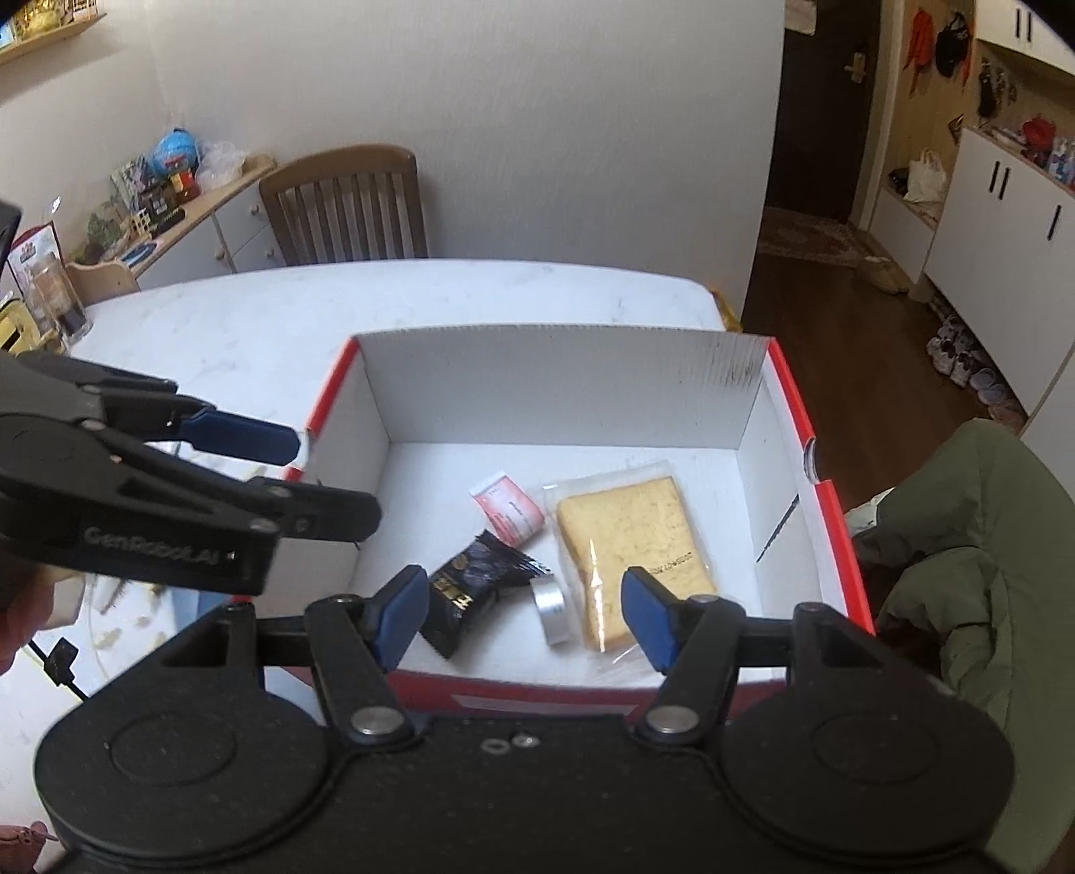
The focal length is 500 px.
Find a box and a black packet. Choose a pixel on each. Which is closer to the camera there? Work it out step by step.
Box: pixel (420, 414), depth ≈ 35.7 cm
Black packet: pixel (464, 589), depth ≈ 27.0 cm
Comparison: 27.0 < 35.7
Closer: black packet
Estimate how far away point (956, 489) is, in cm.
36.1
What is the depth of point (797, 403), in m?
0.245
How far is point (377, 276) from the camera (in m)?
0.568
